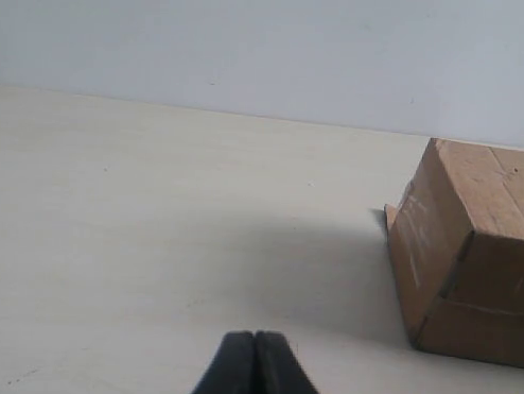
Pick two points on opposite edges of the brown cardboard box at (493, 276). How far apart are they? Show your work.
Real size ≈ 16.0 cm
Endpoints: (482, 359), (511, 151)
Size in pixels = √((511 - 482)² + (359 - 151)²) = 210 px
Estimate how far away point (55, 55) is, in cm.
62.8
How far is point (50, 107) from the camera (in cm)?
61.7
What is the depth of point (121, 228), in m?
0.442
